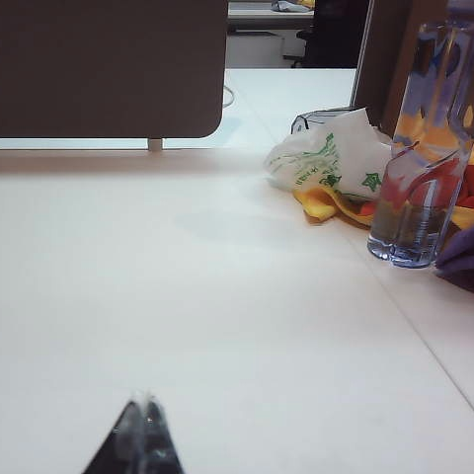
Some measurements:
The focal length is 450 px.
To point right at the plastic bottle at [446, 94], I need to shift 0.210m right and 0.043m up.
For the fingertips to be even with the plastic bottle, the arm must advance 0.270m.
